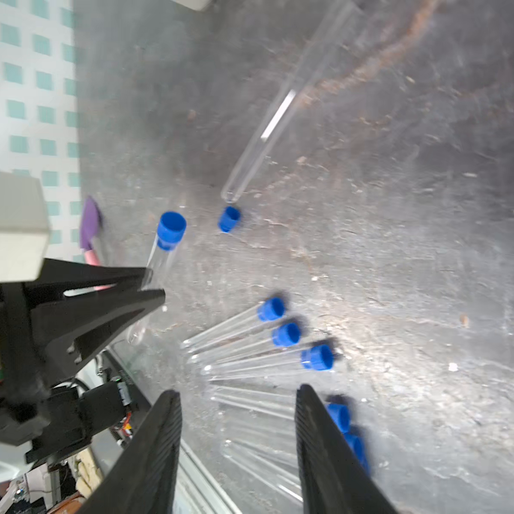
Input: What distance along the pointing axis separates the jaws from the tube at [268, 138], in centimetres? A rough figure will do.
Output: Roughly 17 cm.
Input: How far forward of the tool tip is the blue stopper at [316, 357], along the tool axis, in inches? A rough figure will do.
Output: 3 in or so.
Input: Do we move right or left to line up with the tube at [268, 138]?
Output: Right for the tube at [268, 138].
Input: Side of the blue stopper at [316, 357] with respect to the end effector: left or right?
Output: My answer: right.
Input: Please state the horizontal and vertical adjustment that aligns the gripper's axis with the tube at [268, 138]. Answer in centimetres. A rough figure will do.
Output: Aligning the claw with the tube at [268, 138] in gripper coordinates takes 2 cm to the right and 6 cm up.
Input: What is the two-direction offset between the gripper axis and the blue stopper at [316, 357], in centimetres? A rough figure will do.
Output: You'd move 5 cm to the right and 6 cm down.
